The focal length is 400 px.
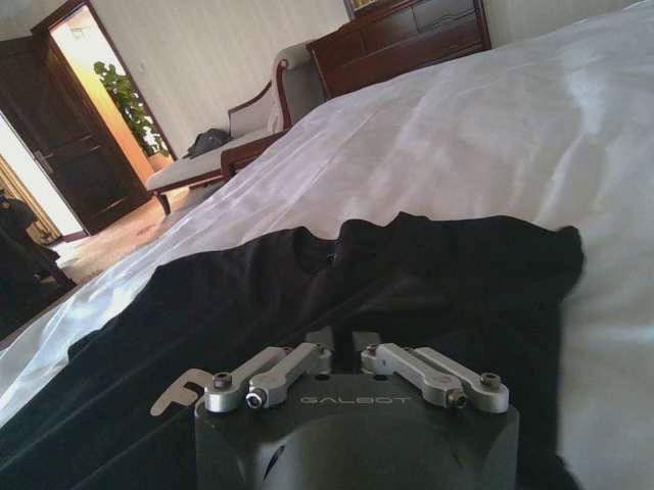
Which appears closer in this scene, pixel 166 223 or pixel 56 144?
pixel 166 223

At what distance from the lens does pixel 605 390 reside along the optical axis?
0.683 feet

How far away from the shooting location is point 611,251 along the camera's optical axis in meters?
0.287

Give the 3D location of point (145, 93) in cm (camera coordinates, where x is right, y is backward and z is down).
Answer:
(-179.7, -405.3, -158.6)

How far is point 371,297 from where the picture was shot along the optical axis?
0.324 metres

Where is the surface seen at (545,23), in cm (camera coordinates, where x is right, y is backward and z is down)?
(147.9, -262.8, -149.4)

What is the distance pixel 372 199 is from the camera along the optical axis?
20.11 inches

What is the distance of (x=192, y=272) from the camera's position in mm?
458

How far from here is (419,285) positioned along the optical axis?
0.313 metres

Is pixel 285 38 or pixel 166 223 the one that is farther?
pixel 166 223

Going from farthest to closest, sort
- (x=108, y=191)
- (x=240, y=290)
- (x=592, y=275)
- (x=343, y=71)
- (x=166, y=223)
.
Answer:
1. (x=108, y=191)
2. (x=166, y=223)
3. (x=343, y=71)
4. (x=240, y=290)
5. (x=592, y=275)

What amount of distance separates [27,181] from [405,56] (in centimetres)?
399.4

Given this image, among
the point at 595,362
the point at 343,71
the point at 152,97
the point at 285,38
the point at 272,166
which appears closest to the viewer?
the point at 595,362

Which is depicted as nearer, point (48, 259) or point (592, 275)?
point (592, 275)

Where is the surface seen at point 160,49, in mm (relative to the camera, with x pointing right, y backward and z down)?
(-1511, -3727, -1873)

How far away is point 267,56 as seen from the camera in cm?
340.6

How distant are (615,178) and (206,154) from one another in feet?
11.569

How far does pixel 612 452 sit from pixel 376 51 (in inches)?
113.54

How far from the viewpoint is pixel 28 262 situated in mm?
2959

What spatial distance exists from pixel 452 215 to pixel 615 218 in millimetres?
135

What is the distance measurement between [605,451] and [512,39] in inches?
125.43

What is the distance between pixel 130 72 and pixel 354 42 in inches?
99.32

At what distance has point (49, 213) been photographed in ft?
14.289
